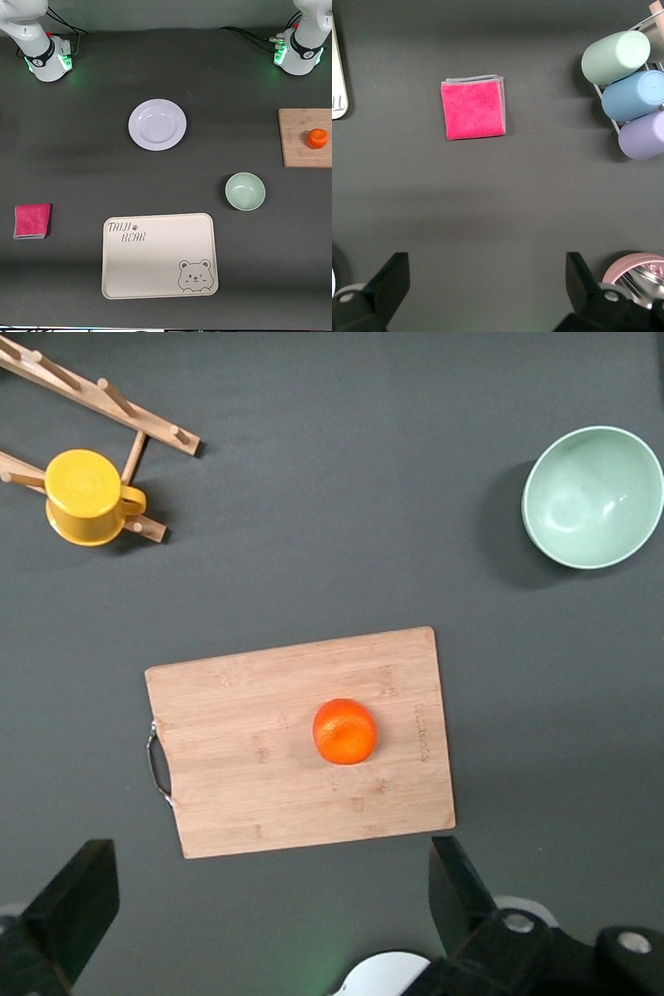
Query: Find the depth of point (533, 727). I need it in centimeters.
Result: 62.5
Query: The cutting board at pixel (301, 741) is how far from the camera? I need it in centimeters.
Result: 62.1
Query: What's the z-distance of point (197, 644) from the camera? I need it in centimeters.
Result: 61.4
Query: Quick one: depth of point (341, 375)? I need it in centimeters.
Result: 56.7
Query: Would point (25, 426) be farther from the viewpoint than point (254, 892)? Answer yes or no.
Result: no
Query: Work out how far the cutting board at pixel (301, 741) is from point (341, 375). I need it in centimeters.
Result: 40.0
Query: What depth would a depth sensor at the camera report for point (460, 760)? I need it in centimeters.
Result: 63.3
